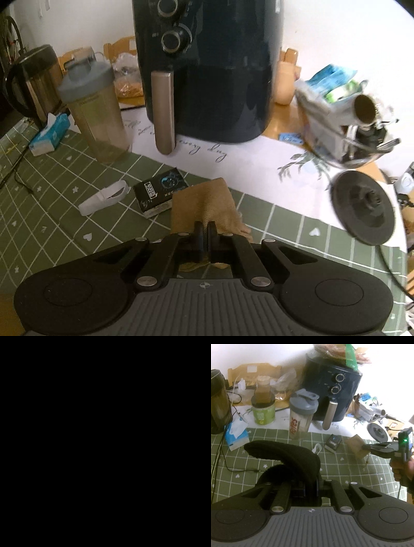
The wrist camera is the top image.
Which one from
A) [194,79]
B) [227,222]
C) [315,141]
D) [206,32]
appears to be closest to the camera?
[227,222]

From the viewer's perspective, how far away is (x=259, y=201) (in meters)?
0.27

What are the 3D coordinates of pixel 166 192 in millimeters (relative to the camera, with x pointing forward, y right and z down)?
(256, -51, 17)

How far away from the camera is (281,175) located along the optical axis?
0.30 metres

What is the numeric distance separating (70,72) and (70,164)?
0.22 metres

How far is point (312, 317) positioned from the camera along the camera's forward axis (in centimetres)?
3.7

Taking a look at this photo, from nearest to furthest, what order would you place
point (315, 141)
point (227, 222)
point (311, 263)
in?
1. point (311, 263)
2. point (227, 222)
3. point (315, 141)

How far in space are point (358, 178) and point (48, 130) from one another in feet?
2.23

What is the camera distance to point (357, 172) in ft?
0.93

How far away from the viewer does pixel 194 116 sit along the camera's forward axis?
1.021 feet

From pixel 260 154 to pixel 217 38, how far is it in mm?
207

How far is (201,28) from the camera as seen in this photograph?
19.4cm

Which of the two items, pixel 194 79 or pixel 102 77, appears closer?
pixel 102 77

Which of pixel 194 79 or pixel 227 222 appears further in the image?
pixel 194 79

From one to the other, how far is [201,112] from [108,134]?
15.4 centimetres

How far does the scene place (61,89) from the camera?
0.633ft

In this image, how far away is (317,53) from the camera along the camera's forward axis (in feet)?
1.26

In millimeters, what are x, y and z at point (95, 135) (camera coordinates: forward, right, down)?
(268, -174, -71)

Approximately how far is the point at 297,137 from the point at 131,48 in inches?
29.07

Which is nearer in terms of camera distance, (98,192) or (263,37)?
(263,37)

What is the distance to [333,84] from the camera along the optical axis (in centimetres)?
22.2

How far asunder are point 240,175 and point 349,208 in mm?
189

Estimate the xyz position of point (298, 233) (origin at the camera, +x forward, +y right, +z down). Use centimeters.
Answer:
(23.6, 12.8, 7.4)
